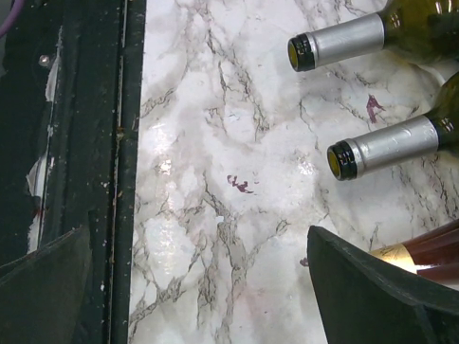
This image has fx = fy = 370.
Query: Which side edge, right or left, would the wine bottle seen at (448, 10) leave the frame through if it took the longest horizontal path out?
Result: left
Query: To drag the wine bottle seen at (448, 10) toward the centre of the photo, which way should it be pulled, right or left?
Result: left
